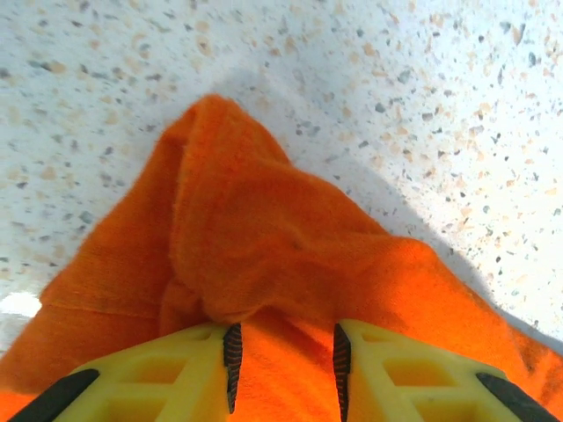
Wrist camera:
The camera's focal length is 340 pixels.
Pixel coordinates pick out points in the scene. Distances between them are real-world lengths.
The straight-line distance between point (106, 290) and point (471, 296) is 10.7 centimeters.
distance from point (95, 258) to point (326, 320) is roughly 6.0 centimeters
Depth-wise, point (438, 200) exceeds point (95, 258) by 3.3 centimeters.
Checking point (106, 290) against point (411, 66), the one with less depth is point (106, 290).
